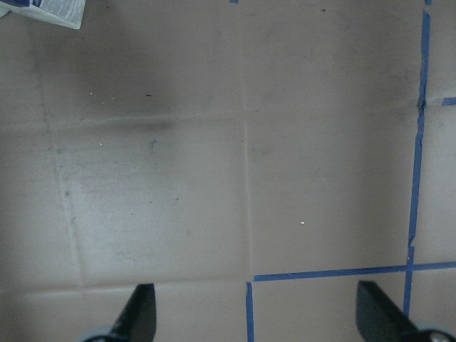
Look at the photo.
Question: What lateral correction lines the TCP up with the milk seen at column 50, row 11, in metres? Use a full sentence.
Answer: The arm's lateral step to align the jaws with the milk seen at column 50, row 11 is 0.196 metres to the left.

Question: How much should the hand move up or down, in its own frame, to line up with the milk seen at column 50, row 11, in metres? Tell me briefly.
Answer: Go 0.201 metres up.

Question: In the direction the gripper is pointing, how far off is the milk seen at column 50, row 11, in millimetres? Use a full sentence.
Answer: Along the tool axis, the milk seen at column 50, row 11 sits beyond the tool tip by 200 millimetres.

